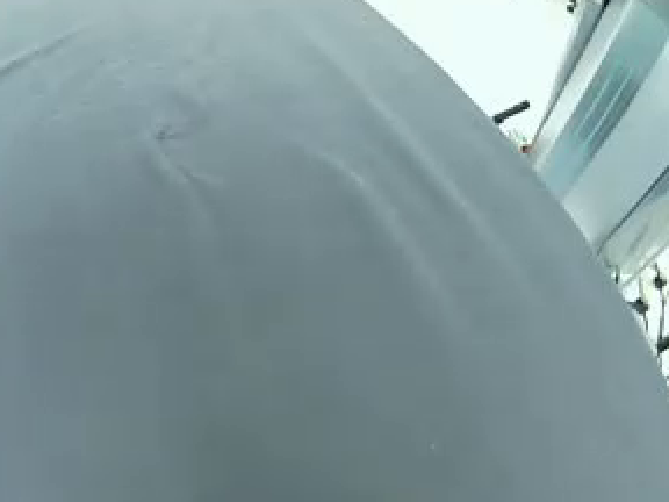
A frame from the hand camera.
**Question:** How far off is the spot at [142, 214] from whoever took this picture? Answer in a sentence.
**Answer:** Measured from the camera, the spot at [142, 214] is 14.4 in away.

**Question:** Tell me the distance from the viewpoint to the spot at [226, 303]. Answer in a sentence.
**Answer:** The spot at [226, 303] lies at roughly 13.1 in from the camera.

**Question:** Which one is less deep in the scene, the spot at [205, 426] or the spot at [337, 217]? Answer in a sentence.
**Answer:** In this photo, of the spot at [205, 426] and the spot at [337, 217], the one closer to the camera is the spot at [205, 426].

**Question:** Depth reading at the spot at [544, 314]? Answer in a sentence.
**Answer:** The spot at [544, 314] has a depth from the camera of 15.4 in.

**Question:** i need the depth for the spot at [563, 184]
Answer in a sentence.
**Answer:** Seen from the camera, the spot at [563, 184] lies at a depth of 30.4 in.

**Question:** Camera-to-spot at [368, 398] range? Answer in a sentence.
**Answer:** In this image, the depth of the spot at [368, 398] is roughly 12.4 in.

